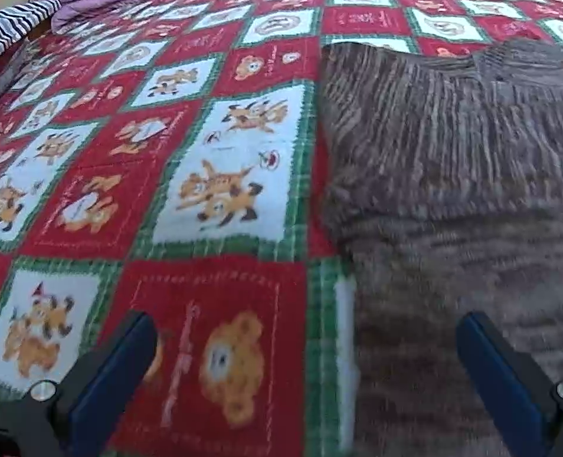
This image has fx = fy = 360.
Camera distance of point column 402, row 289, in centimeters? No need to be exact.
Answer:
13 cm
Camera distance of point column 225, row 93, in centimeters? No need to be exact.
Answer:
28 cm
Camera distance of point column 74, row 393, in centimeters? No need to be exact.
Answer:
7 cm
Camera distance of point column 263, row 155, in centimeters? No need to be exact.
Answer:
21 cm
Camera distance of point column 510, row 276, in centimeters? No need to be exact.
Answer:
12 cm
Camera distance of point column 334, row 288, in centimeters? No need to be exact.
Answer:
14 cm
